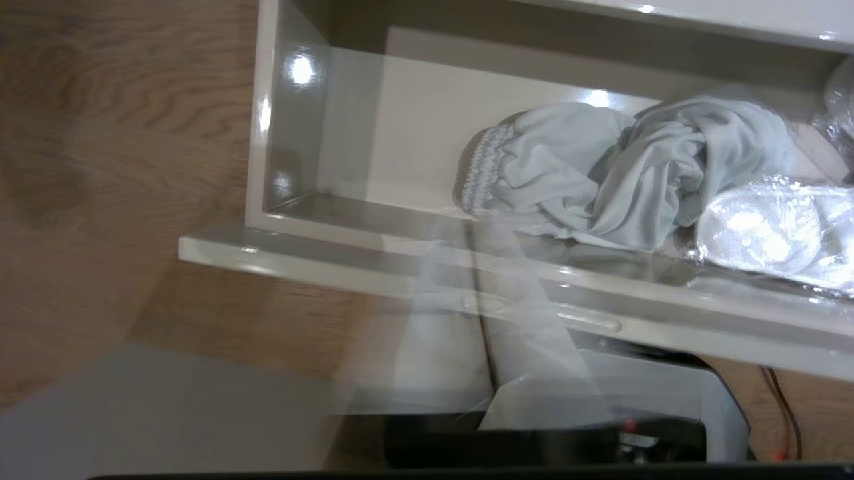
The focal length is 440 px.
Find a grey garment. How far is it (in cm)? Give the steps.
Location: (585, 185)
Edge pixels: (464, 185), (791, 166)
Span in pixels = sqrt((791 - 464)**2 + (185 - 166)**2) = 328 px
Real span ~ 34.4 cm
Depth = focal length * real span / span in pixels = 440 * 34.4 / 328 = 46.1 cm
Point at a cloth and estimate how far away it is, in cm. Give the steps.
Location: (775, 227)
Edge pixels: (773, 276), (782, 183)
Span in pixels = sqrt((782 - 773)**2 + (276 - 183)**2) = 93 px
Real span ~ 10.0 cm
Depth = focal length * real span / span in pixels = 440 * 10.0 / 93 = 47.3 cm
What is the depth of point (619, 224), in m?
0.445
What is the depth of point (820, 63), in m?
0.460
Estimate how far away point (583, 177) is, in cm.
44.5
